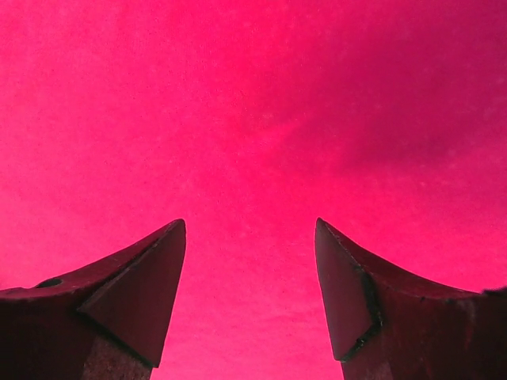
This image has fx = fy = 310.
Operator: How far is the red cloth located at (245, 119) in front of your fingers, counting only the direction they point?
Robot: That'd be 0.062 meters.
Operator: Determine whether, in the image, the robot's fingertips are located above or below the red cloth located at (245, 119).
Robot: In the image, the robot's fingertips are below the red cloth located at (245, 119).
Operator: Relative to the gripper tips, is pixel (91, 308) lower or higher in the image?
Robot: In the image, pixel (91, 308) appears lower than the gripper tips.
